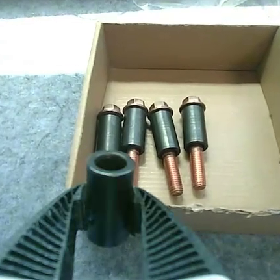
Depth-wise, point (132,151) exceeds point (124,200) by 10.7 cm.
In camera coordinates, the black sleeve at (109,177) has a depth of 10.4 cm.
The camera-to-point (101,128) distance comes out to 22.2 cm.
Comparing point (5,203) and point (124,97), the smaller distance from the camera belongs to point (5,203).
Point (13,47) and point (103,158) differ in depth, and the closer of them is point (103,158).
